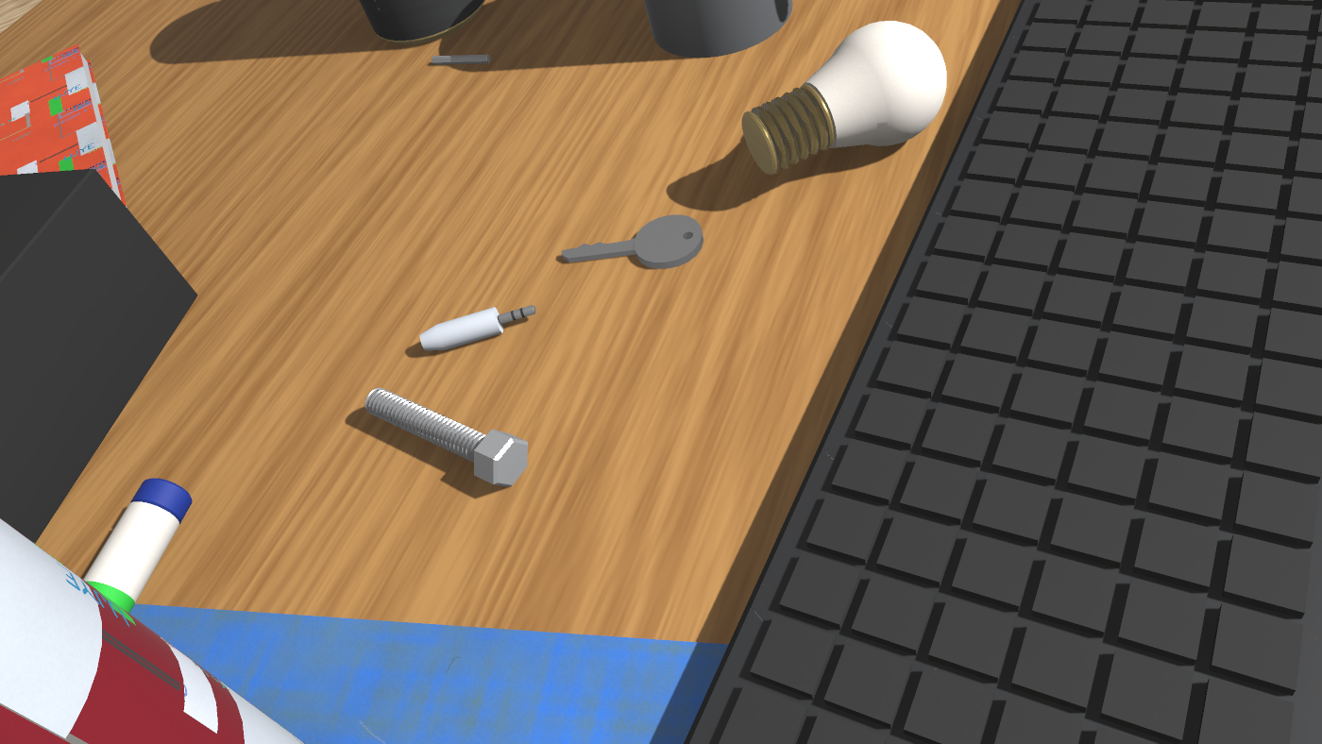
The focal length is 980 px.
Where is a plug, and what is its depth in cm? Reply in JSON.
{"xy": [470, 328], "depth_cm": 35.6}
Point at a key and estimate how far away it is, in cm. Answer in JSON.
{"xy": [650, 244], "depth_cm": 37.1}
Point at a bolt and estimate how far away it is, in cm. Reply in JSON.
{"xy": [443, 431], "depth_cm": 32.1}
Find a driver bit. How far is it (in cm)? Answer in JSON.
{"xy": [461, 59], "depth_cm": 49.5}
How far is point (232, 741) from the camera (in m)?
0.22
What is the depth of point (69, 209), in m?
0.36
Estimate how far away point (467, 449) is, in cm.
31.5
